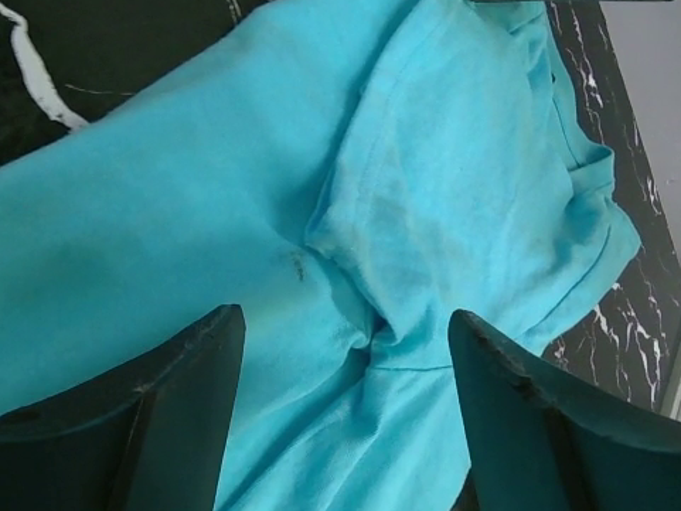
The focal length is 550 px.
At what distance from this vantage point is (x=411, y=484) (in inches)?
8.38

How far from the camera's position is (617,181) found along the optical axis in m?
0.40

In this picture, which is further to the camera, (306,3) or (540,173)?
(540,173)

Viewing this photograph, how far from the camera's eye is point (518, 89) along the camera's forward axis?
0.918 ft

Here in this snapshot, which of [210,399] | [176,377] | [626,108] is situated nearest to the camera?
[176,377]

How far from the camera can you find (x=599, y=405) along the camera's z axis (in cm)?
8.5

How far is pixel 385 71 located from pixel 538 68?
129 millimetres

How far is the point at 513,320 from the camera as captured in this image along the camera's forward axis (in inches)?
10.03

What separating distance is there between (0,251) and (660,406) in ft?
1.61

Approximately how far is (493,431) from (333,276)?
0.291 ft

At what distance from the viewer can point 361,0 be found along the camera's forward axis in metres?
0.21

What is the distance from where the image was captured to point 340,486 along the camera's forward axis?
18.9 centimetres

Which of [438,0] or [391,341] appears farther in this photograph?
[438,0]

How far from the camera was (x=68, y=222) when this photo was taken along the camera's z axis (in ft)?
0.44

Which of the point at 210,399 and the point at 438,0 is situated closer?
the point at 210,399

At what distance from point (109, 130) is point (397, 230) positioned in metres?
0.10

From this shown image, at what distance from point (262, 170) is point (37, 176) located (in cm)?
6.4

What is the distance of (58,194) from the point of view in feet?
0.44

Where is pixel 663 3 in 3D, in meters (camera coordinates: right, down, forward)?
(0.239, -0.186, 0.397)

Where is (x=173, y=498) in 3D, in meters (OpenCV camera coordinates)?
(-0.029, 0.042, 0.096)

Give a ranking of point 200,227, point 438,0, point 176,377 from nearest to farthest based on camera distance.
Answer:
point 176,377
point 200,227
point 438,0

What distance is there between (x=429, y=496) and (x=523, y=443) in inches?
5.70

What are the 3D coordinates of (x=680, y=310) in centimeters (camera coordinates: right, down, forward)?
(30.8, 5.0, 48.8)
